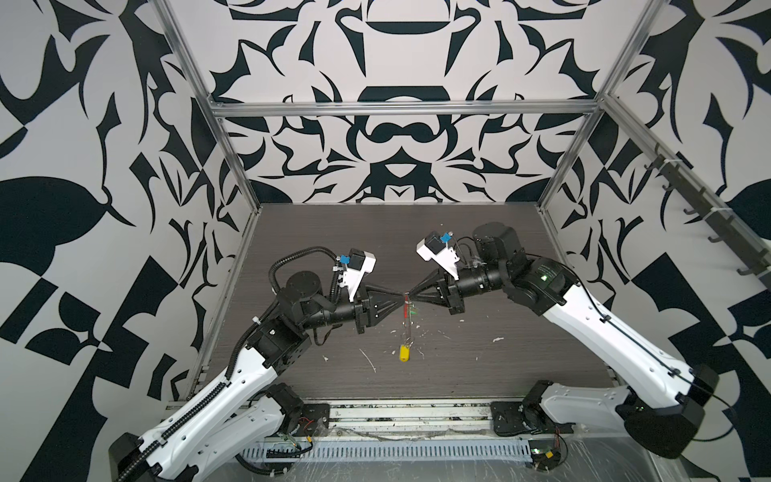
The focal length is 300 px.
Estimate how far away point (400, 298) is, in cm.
59.3
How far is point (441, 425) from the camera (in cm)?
74.4
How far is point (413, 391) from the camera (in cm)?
79.9
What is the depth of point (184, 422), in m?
0.418
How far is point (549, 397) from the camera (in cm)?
63.0
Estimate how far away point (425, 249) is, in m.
0.548
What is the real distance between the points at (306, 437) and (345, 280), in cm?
41.7
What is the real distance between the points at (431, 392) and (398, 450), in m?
0.154
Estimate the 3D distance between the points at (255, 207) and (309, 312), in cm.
87.9
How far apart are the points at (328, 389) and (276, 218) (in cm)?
70.5
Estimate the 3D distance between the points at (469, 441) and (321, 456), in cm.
35.0
